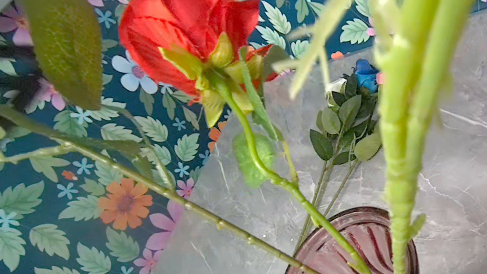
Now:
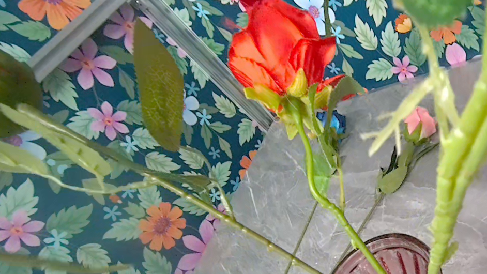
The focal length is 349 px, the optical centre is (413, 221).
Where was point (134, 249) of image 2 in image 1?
[95, 229]
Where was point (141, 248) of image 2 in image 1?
[103, 228]
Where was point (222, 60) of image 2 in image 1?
hidden
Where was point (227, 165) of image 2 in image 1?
[194, 138]
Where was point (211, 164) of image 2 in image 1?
[176, 136]
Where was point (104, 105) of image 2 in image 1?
hidden
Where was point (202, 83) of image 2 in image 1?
hidden
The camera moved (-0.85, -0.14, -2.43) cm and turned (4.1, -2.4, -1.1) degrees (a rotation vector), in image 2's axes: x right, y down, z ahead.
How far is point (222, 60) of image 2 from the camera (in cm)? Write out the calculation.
Same point in image 1: hidden, so can't triangulate
Estimated depth ≈ 88.2 cm
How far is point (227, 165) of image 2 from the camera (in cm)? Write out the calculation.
Same point in image 1: (194, 138)
Lens distortion: small
Without the rotation = (194, 138) rotated by (-4.1, 2.4, 1.1) degrees = (218, 162)
Disparity in x = 218 - 227 = -9 px, too small to triangulate
Estimated depth ≈ 93.4 cm
